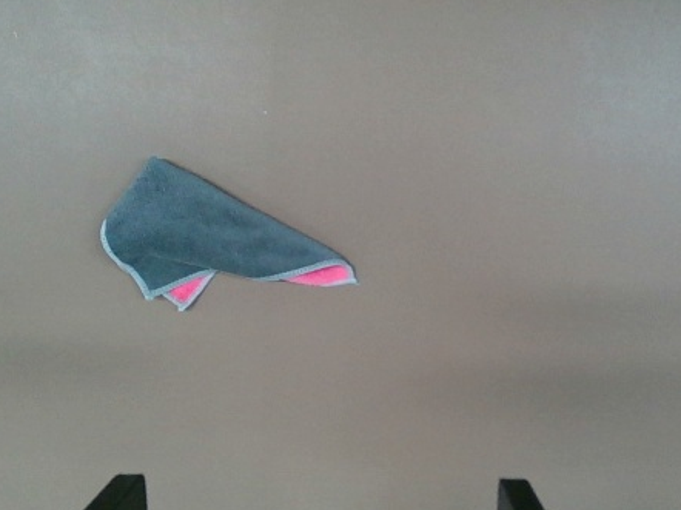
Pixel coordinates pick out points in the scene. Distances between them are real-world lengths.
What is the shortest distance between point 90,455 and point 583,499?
21.23 inches

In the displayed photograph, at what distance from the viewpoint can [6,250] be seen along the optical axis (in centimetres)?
60.3

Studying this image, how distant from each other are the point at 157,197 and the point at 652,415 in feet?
1.827

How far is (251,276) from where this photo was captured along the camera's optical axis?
598mm

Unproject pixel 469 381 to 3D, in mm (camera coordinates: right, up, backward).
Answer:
(135, -132, -613)

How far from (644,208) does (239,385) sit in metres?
0.446

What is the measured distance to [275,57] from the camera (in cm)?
55.9

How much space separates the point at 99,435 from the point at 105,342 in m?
0.105

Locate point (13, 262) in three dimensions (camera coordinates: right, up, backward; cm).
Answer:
(-32.5, -0.8, -60.5)

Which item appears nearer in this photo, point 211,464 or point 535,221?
point 535,221

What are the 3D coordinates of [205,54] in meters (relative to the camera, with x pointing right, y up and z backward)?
(-0.124, 0.185, -0.561)

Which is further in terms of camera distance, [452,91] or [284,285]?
[284,285]

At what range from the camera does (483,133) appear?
56.5 centimetres

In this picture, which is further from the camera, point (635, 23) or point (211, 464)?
point (211, 464)

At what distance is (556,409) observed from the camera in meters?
0.615

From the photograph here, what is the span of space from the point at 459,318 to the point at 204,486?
0.332 meters

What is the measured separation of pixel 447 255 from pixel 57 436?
454mm

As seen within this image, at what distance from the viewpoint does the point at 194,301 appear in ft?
1.990

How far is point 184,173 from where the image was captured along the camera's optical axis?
0.579m

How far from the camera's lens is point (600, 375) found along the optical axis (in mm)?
607

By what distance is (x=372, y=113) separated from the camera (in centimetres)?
56.5
